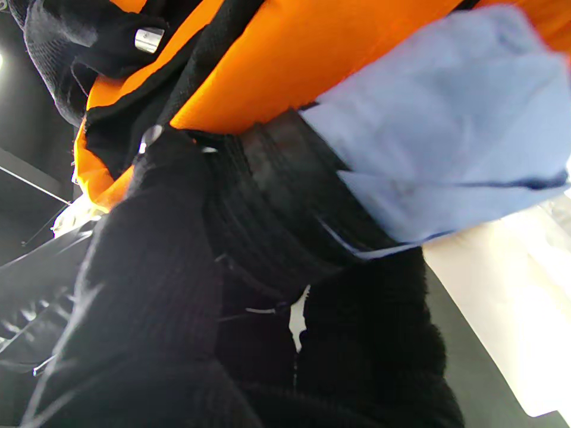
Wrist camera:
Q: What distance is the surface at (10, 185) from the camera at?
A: 2.70 m
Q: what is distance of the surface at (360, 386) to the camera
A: 0.10 m
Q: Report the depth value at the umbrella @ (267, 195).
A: 0.08 m
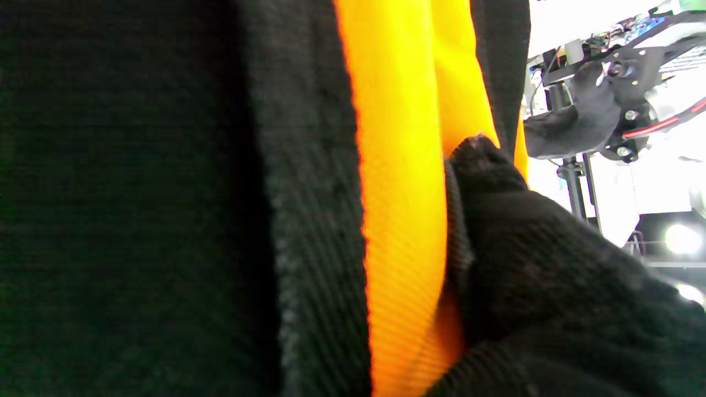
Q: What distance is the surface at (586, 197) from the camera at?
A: 0.76 m
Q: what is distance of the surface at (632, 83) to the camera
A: 0.29 m
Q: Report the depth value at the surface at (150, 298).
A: 0.05 m
